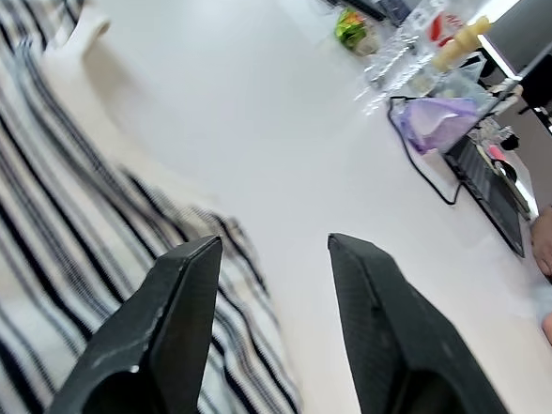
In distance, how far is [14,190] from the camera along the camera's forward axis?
126 mm

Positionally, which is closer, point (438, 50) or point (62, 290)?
point (62, 290)

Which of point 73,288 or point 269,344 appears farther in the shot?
point 269,344

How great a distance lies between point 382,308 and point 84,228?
13.7cm

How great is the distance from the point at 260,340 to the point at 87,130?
153 millimetres

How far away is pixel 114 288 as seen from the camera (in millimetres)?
133

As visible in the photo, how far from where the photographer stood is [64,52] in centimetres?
18.0

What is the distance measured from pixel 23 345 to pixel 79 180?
77 millimetres

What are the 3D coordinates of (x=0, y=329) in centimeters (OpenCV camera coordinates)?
(-10.1, 4.5, 10.1)

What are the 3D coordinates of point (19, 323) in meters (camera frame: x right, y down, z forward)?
(-0.097, 0.044, 0.105)

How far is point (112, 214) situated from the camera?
14.8 cm

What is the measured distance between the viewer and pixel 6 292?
107mm

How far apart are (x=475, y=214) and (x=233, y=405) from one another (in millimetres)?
602

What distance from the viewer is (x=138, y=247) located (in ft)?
0.483

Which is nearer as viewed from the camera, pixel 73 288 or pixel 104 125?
pixel 73 288

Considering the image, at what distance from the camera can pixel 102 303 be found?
5.04 inches

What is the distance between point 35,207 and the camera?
5.02 inches
